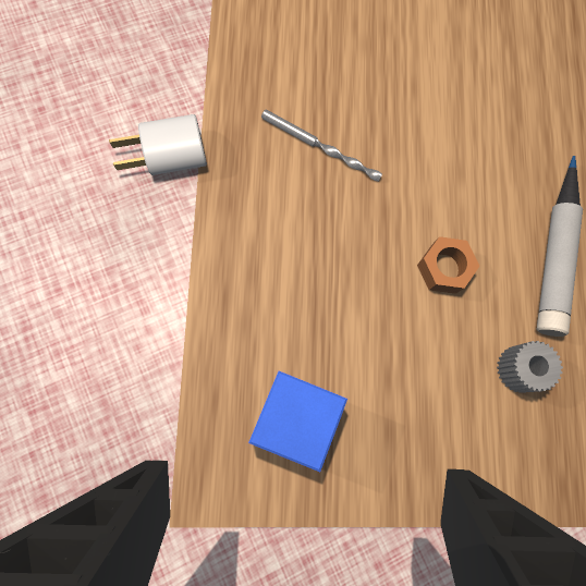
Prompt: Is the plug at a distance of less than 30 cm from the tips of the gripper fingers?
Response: Yep

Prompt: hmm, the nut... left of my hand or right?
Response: right

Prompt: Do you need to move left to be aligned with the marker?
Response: Nope

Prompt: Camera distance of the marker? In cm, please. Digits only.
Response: 27.4

